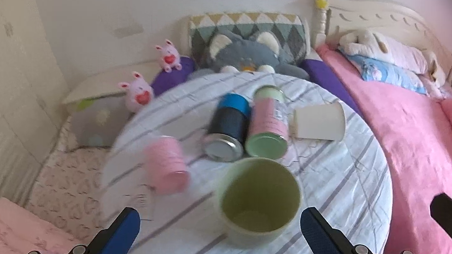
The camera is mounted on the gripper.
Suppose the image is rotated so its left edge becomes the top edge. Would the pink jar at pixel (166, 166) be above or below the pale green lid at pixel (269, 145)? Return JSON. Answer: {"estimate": "above"}
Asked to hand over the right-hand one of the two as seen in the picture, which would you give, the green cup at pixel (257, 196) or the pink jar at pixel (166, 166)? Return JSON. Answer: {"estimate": "the green cup"}
